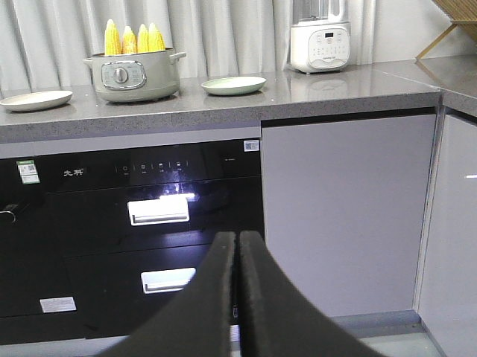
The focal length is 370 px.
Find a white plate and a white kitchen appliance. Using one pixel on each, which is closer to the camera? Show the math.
White plate: at (252, 83), depth ~ 106.8 cm
White kitchen appliance: at (320, 35), depth ~ 128.6 cm
Comparison: 106.8 < 128.6
Closer: white plate
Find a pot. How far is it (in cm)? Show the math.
Pixel: (146, 76)
Opposite edges: (93, 79), (178, 73)
Apparent span = sqrt((178 - 93)**2 + (79 - 73)**2) = 85 px
Physical span ~ 23.6 cm
Distance from the camera = focal length * physical span / apparent span = 370 * 23.6 / 85 = 102.7 cm
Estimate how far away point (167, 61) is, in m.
1.053
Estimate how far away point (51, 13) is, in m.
1.442
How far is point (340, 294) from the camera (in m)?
1.191
